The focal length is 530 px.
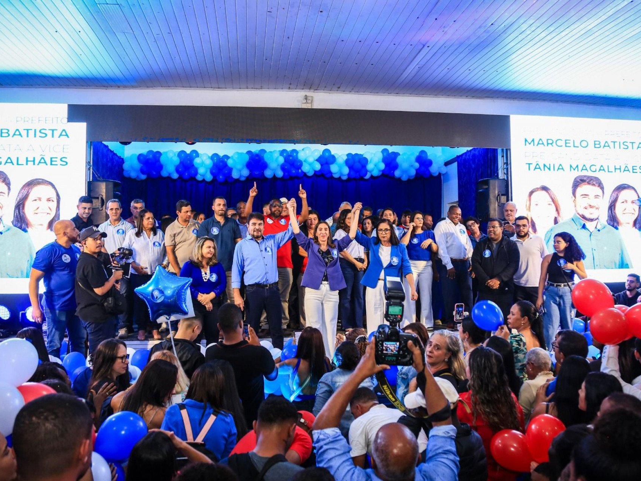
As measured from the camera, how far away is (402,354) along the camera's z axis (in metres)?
1.78

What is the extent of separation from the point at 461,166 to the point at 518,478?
7410mm

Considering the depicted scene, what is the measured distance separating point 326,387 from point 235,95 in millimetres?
5349

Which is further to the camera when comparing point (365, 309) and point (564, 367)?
point (365, 309)

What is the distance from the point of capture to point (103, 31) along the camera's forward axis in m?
5.61

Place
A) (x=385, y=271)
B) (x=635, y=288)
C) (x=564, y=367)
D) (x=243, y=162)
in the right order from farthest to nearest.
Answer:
1. (x=243, y=162)
2. (x=635, y=288)
3. (x=385, y=271)
4. (x=564, y=367)

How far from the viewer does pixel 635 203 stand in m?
7.83

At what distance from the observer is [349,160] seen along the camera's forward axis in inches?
374

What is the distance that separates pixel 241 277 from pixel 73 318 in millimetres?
1617

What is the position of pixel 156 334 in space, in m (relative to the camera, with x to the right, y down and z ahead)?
(-1.76, 1.01, 5.71)

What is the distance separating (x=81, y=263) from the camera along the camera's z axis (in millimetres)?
4302

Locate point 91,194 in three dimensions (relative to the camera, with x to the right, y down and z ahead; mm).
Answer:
(-2846, -571, 6612)

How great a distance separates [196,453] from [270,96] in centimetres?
606

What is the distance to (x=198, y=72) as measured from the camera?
668 cm

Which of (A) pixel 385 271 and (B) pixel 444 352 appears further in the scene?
(A) pixel 385 271

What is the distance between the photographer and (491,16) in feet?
17.7

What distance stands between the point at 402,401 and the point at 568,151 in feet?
19.6

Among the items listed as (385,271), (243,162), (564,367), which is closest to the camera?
(564,367)

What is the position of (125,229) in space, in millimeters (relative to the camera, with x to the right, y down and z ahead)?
(-2247, -126, 6128)

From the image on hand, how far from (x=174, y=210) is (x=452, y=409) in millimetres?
8416

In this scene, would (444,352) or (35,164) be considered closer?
(444,352)

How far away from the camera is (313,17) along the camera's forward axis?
5367 millimetres

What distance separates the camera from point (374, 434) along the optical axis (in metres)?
1.99
